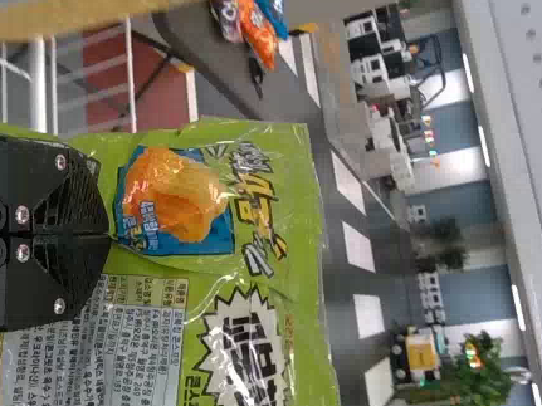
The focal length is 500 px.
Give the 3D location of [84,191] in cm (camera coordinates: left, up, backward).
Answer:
(5.7, 0.3, -15.3)

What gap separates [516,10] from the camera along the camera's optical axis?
0.977 ft

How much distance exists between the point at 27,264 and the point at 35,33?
29.8cm

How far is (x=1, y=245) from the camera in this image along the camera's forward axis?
11.8cm

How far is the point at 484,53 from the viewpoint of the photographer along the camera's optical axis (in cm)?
29.9

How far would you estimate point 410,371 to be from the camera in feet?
20.55

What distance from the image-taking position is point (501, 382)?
596.6 centimetres

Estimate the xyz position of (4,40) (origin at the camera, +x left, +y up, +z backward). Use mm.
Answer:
(199, 121, -375)

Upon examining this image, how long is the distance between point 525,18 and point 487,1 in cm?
2.5

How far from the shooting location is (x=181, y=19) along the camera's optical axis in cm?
115.5

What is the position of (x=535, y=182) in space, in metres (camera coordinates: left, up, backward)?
(-0.147, 0.011, -0.274)

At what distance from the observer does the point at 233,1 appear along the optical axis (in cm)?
134.6

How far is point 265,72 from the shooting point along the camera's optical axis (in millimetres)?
1620

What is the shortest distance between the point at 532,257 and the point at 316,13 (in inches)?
89.96

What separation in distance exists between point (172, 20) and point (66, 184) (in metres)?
1.06

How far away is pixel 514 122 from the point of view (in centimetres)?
28.4
